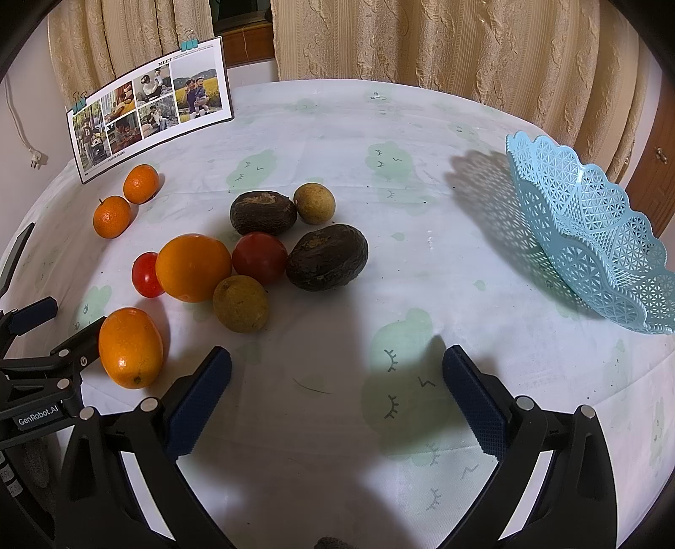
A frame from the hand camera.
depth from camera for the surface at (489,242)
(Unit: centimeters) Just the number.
15.4
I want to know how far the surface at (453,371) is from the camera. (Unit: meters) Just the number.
0.095
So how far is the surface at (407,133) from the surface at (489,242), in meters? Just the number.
0.173
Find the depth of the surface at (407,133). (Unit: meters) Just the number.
0.254
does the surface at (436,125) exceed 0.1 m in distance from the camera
Yes.
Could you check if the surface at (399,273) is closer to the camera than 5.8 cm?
No.
